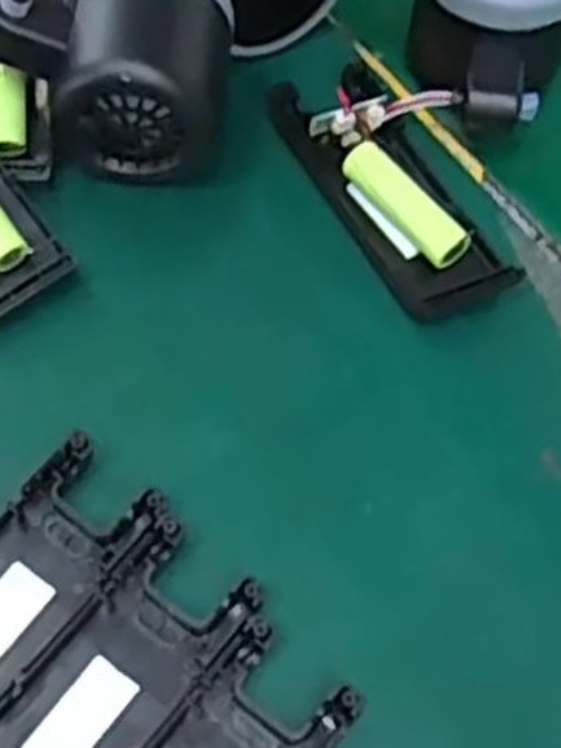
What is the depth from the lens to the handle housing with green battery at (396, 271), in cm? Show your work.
Edge pixels: (290, 83), (464, 312)
Real size across the view ≈ 9.7 cm
Size in pixels = √((464 - 290)² + (312 - 83)²) = 288 px
Focal length ≈ 1080 px
Distance = focal length · real size / size in pixels = 1080 · 9.7 / 288 = 36.4 cm
